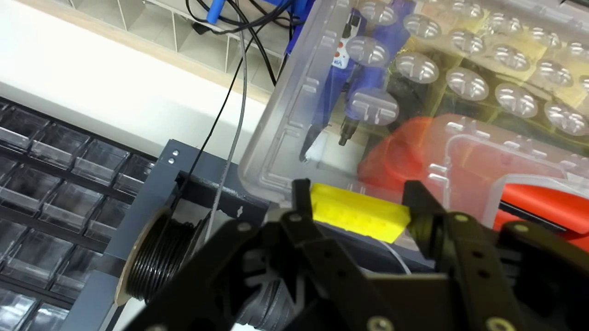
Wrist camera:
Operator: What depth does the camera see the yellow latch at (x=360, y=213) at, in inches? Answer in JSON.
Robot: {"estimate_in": 6.1}
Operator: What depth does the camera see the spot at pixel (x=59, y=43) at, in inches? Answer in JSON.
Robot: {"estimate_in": 25.7}
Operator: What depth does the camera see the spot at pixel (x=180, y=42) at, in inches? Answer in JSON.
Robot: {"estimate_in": 26.0}
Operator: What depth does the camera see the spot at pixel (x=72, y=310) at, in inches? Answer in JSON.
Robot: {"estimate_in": 14.8}
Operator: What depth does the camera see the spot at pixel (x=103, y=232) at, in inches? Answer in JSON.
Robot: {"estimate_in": 19.6}
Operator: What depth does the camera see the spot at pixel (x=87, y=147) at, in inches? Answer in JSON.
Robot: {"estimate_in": 21.5}
